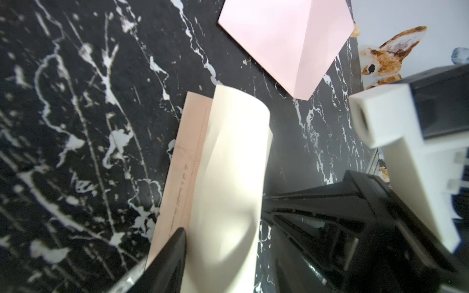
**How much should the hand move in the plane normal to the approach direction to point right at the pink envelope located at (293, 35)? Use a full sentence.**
The in-plane displacement from the gripper axis to the pink envelope located at (293, 35) amounts to 75 millimeters to the right and 107 millimeters up.

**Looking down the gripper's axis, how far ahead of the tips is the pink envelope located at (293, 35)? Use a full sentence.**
Along where the gripper points, the separation between its tips and the pink envelope located at (293, 35) is 161 millimeters.

